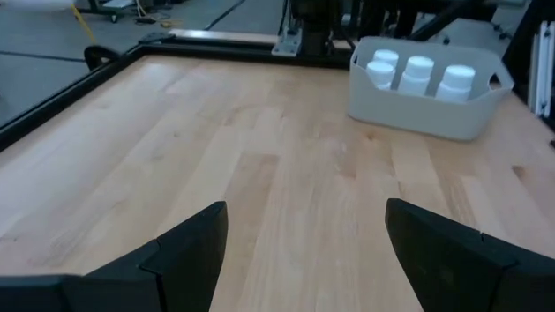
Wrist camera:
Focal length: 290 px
Looking at this photo, what's the depth of pixel (446, 15)? 47.7 cm
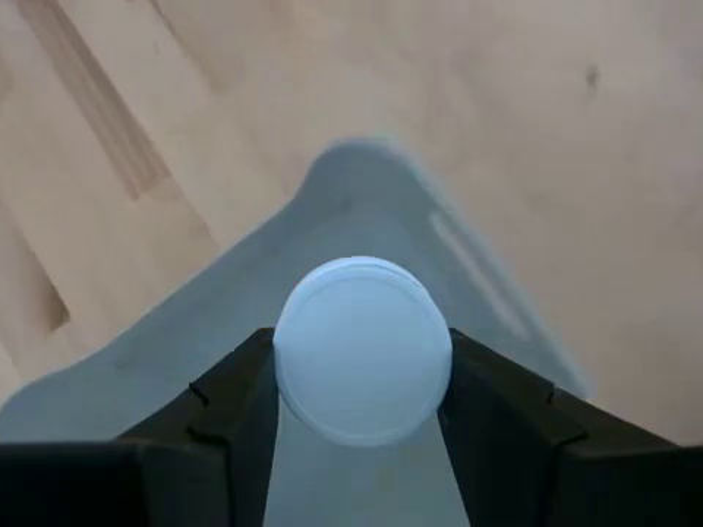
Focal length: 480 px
Looking at this photo, what's the depth of pixel (393, 492)? 22.9 cm
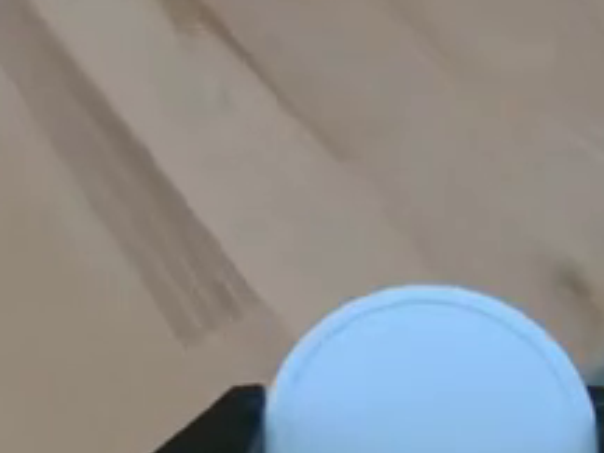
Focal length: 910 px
Looking at this photo, what's the depth of the held pill bottle at (426, 446)? 9.0 cm
